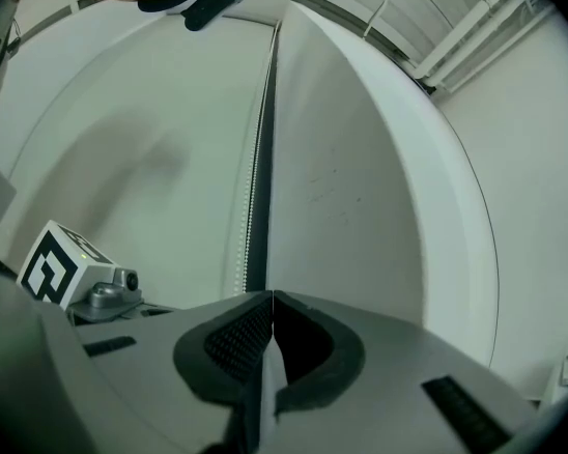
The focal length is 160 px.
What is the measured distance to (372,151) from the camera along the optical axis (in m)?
0.075

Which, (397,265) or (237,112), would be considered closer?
(397,265)

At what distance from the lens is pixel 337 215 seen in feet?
0.385

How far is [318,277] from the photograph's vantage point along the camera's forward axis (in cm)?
12.9

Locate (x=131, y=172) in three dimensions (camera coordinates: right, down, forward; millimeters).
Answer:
(-250, -86, 182)

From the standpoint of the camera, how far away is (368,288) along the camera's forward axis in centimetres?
9.0

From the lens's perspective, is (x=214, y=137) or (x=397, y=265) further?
(x=214, y=137)

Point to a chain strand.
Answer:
[249, 213]

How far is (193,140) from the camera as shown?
0.761 ft

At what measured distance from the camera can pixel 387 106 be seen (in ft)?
0.230

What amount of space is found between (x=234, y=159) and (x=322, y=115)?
17.7 cm

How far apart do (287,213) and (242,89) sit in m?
0.360

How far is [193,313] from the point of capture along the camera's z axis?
67 mm

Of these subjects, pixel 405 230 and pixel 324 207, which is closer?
pixel 405 230

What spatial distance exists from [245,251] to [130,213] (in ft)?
0.626

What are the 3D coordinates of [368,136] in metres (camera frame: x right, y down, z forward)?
(0.050, -0.052, 0.077)

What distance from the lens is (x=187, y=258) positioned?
0.200 metres

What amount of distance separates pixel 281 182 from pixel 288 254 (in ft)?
0.352
